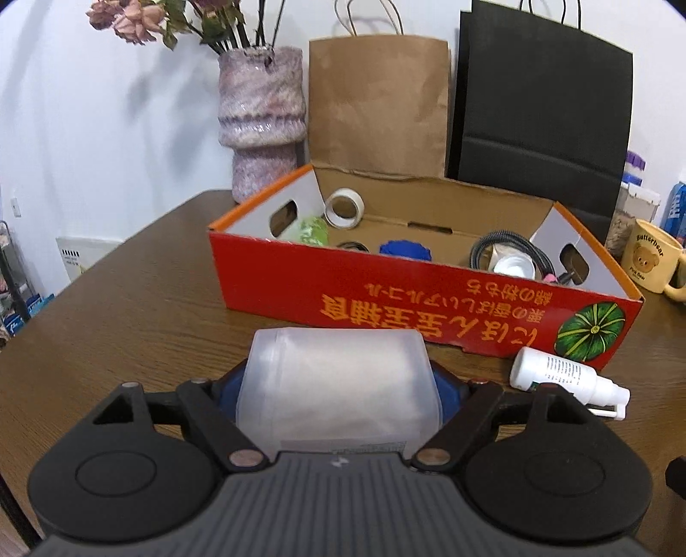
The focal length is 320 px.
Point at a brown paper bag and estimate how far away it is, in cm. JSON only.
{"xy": [377, 89], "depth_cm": 38.3}
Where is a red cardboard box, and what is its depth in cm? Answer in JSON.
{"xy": [489, 314], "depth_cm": 19.3}
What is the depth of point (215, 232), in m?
0.215
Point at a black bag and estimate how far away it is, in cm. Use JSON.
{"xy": [541, 121], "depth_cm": 31.1}
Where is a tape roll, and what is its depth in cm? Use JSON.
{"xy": [358, 204], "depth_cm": 37.8}
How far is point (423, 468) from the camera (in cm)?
5.5
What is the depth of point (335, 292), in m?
0.214
